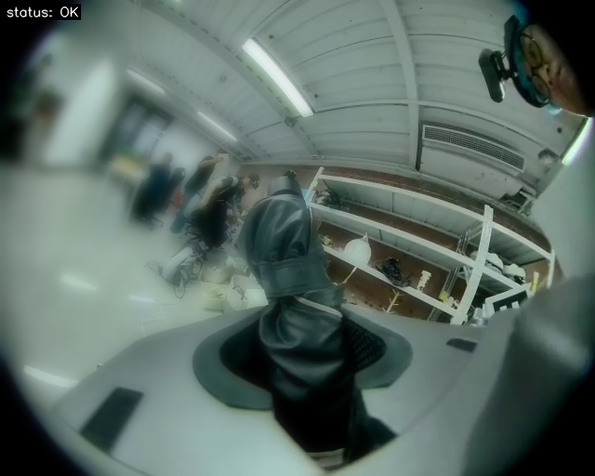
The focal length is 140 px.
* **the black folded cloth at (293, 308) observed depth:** 0.1 metres
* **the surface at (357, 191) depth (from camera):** 1.7 metres
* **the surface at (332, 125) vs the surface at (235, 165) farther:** The surface at (235, 165)
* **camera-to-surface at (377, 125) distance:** 1.5 metres
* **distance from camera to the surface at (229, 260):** 1.9 metres
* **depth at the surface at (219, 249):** 2.5 metres
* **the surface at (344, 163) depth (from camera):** 2.3 metres
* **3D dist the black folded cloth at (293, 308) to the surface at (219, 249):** 2.8 metres
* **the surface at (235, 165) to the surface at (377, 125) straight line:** 4.9 metres
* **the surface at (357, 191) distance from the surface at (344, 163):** 1.0 metres
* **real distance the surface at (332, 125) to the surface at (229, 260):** 2.7 metres
